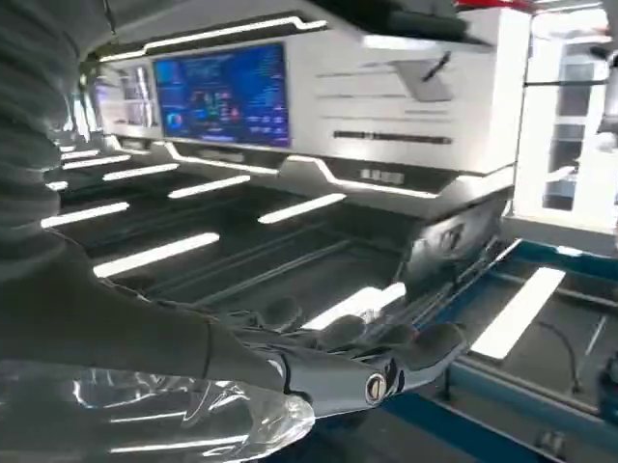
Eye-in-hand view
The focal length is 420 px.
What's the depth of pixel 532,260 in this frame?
~3743 millimeters
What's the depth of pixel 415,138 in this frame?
~4387 millimeters
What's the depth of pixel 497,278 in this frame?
~3657 millimeters
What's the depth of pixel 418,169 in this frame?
~4419 millimeters
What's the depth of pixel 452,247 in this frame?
~2977 millimeters
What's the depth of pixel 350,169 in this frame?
~4677 millimeters
